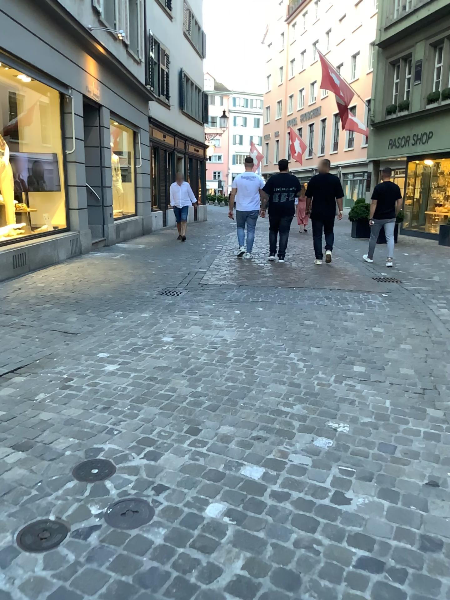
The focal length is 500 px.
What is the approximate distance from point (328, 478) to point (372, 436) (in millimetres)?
504

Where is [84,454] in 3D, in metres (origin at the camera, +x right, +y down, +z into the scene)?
(-0.64, 0.74, 2.30)

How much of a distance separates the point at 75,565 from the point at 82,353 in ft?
7.24

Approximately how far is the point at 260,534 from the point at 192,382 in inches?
58.4

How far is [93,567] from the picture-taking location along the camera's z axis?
63.7 inches

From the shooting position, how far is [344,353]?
3826mm

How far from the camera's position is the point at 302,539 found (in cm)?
178

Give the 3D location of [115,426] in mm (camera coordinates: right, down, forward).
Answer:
(-563, 687, 2570)

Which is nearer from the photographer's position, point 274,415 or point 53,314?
point 274,415

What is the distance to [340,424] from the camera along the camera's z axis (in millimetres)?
2668

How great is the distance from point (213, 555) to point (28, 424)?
1.35 m

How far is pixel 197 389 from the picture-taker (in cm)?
309

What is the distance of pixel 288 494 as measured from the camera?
2029 mm

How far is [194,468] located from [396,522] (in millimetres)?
845

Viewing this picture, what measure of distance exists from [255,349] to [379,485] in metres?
1.82

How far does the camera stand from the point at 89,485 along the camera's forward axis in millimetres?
2064

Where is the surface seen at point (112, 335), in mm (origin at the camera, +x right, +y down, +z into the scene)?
(-934, 350, 4176)

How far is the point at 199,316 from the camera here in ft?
15.5

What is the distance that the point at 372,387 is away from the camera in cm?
321
